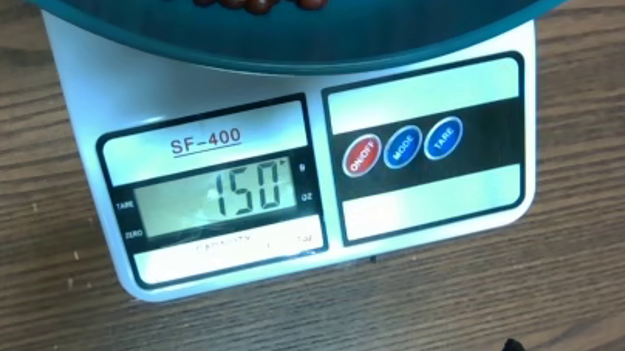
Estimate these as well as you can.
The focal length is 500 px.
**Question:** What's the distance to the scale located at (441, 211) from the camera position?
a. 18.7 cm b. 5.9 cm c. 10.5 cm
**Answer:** a

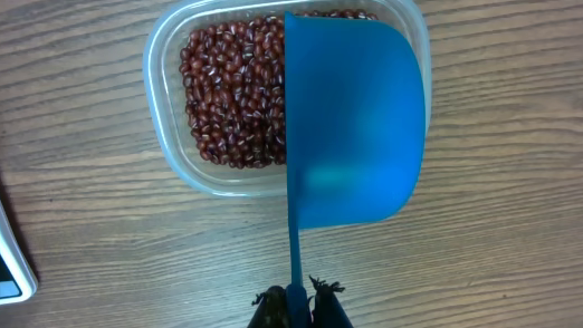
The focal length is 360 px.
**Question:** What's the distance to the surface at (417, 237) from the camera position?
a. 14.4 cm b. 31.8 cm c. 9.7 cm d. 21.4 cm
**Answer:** b

